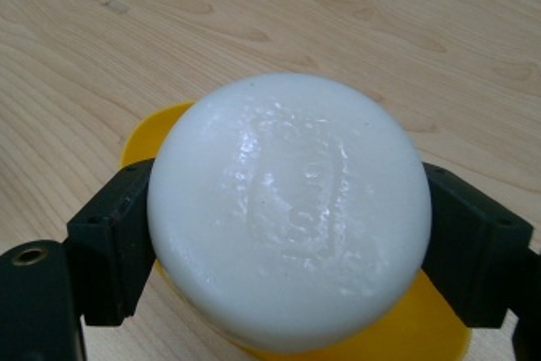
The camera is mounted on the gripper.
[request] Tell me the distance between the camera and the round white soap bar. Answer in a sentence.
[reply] The round white soap bar sits about 7.3 centimeters away.
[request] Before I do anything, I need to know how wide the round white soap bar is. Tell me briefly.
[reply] The round white soap bar: about 6.2 centimeters.
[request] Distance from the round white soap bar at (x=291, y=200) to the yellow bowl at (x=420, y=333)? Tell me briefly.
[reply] Estimated: 6.3 centimeters.
